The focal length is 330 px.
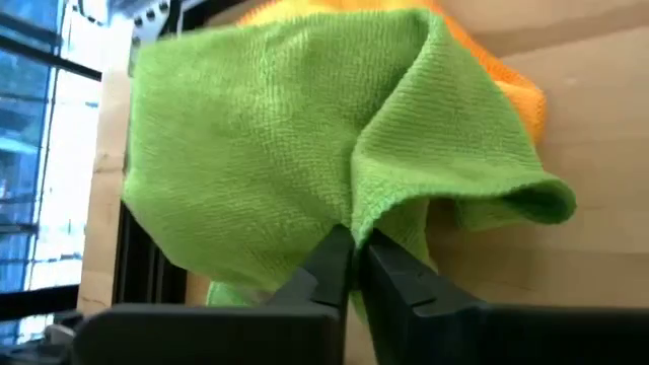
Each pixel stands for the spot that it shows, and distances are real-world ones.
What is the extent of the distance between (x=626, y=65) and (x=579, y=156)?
41mm

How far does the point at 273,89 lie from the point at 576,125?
0.130 metres

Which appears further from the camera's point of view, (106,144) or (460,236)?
(106,144)

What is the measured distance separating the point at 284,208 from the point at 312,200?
0.012 meters

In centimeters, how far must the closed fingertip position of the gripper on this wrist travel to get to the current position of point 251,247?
4.1

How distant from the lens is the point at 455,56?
0.377 ft

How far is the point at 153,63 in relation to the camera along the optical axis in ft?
0.466

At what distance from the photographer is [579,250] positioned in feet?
0.444

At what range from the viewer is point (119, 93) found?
33.4 centimetres

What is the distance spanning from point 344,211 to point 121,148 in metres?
0.300

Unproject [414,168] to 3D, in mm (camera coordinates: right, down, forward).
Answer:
(30, -6, 112)

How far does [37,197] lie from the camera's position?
86.91 inches

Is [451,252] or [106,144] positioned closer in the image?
[451,252]

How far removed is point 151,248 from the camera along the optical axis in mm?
269

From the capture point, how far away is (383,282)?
0.245 feet

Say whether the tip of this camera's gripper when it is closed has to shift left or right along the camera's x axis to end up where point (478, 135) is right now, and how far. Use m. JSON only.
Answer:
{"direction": "right", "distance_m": 0.044}

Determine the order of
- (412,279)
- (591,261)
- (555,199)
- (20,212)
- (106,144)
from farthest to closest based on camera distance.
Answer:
(20,212), (106,144), (591,261), (555,199), (412,279)

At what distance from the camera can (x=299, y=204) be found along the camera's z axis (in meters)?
0.117

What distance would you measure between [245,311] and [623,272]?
0.514 ft

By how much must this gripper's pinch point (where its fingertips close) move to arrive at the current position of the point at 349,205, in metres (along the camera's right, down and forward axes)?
(-0.002, -0.012, 0.001)

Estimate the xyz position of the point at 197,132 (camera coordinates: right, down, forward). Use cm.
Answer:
(-5.1, -2.1, 13.0)

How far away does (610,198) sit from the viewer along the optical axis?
13.2 cm

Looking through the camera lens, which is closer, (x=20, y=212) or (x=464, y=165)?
(x=464, y=165)

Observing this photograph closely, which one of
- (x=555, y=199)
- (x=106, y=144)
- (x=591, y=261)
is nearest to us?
(x=555, y=199)

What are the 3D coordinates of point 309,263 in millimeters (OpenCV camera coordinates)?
(-4, 18, 77)

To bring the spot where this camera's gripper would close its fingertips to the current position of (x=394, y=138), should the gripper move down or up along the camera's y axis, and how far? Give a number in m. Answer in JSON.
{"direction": "up", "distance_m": 0.035}

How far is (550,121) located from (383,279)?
124 mm
